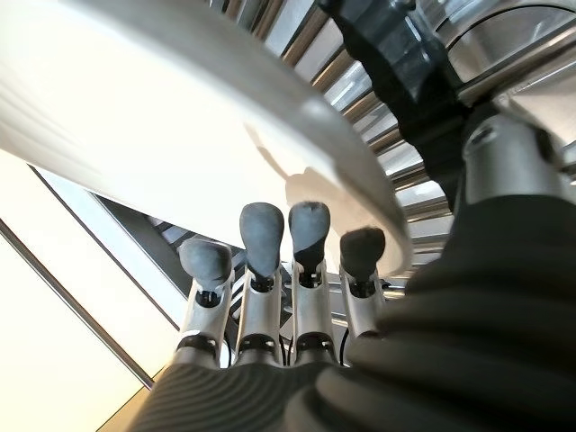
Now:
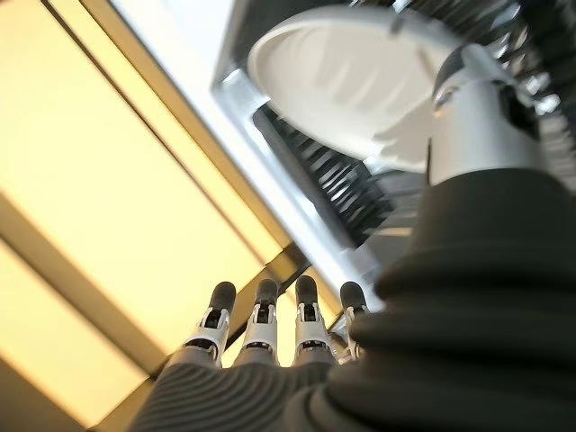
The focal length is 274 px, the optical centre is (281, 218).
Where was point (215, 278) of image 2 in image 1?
[63, 400]
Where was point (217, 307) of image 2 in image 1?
on the gripper
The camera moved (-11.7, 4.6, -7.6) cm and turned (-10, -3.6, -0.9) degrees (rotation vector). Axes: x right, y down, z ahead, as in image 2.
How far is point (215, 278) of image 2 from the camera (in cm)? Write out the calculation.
Match in image 1: (63, 400)
Lens distortion: small
With the camera's turn undone = (63, 400) rotated by (10, 3.6, 0.9) degrees = (105, 329)
Shift in x = 105 - 215 = -110 px
Pixels from centre = 105 - 281 = -176 px
Depth = (focal length * move right - pixels from centre * move ahead) / shift = (274 * (-11.7) - (-176) * (-7.6)) / (-110) = (-3205.8 - 1337.6) / (-110) = -4543.4 / (-110) = 41.3 cm
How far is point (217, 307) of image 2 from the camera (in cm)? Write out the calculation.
Match in image 1: it moves with the camera, so can't triangulate
Estimated depth ≈ 10.7 cm
